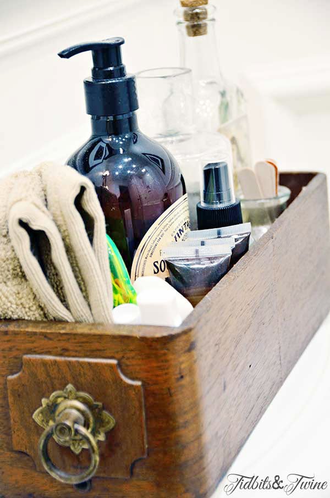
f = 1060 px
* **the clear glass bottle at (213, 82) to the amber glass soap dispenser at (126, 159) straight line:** 21 centimetres
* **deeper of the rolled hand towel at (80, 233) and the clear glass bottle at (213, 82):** the clear glass bottle
